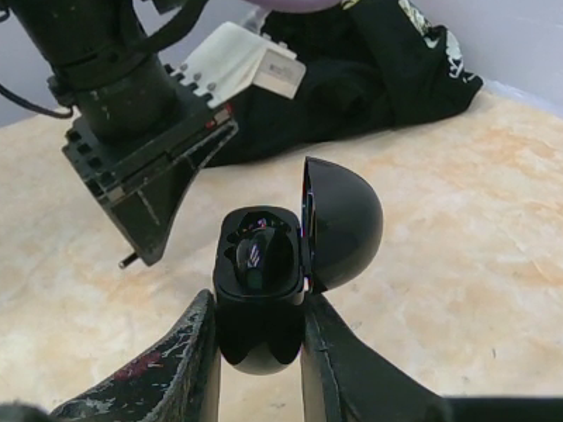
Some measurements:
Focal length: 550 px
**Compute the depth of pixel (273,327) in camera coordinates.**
11.8 centimetres

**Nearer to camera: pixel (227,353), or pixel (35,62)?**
pixel (227,353)

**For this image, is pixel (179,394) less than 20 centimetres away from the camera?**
yes

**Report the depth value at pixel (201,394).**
9.7 centimetres

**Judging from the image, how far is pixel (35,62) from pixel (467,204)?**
55.9 centimetres

